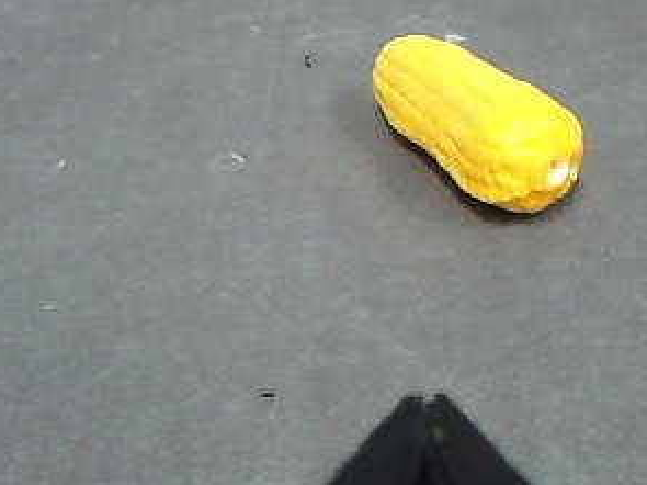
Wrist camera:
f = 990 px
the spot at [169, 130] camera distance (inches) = 18.1
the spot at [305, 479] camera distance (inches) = 10.9
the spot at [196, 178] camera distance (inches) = 16.6
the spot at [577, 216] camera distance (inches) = 14.2
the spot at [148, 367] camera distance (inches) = 12.9
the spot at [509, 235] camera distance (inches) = 14.0
